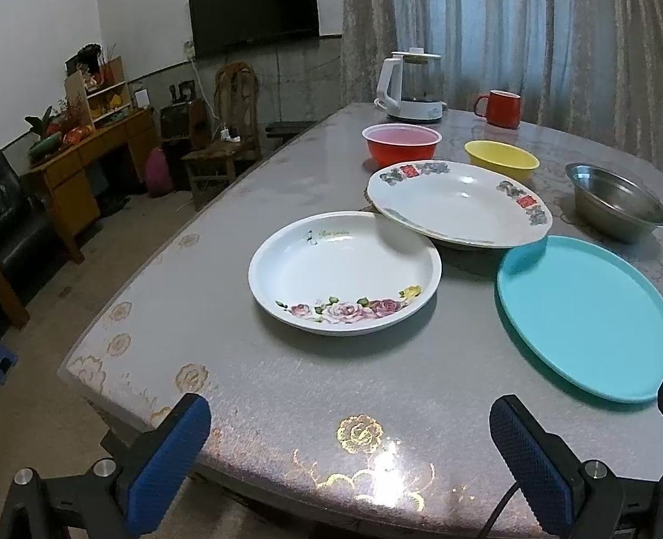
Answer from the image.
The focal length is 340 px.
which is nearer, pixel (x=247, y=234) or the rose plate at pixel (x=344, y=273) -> the rose plate at pixel (x=344, y=273)
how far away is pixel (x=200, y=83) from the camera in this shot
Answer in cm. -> 216.5 centimetres
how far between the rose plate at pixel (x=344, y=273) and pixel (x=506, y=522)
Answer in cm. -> 22.9 centimetres
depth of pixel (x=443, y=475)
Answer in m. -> 0.155 metres
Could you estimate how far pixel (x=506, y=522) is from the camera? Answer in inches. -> 4.9 inches
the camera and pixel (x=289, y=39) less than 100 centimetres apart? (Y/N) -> N
